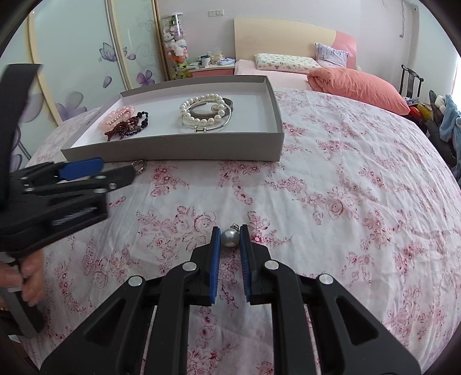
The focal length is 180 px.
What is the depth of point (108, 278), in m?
0.105
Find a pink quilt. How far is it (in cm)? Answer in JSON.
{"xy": [360, 201], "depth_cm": 13.7}
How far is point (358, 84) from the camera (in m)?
0.728
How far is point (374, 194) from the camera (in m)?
0.140
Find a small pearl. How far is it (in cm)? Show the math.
Location: (229, 237)
Edges: (230, 228), (230, 247)
Apparent size = 247 - 228 = 19 px
True size ≈ 1.3 cm
Depth = focal length * true size / apparent size = 180 * 1.3 / 19 = 12.3 cm
